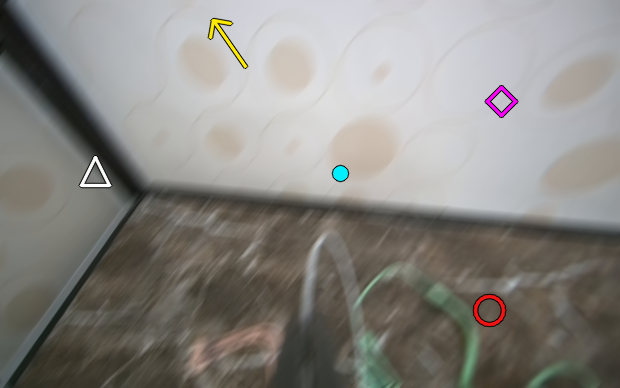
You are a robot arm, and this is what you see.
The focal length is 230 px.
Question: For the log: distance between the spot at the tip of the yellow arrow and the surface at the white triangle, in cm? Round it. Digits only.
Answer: 33

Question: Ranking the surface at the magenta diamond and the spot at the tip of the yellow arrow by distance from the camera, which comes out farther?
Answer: surface at the magenta diamond

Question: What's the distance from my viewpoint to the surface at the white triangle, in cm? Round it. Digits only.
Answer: 39

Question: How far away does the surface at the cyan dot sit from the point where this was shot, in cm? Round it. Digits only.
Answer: 40

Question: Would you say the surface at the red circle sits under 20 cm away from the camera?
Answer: No.

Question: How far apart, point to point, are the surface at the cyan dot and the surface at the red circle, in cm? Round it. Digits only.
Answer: 28

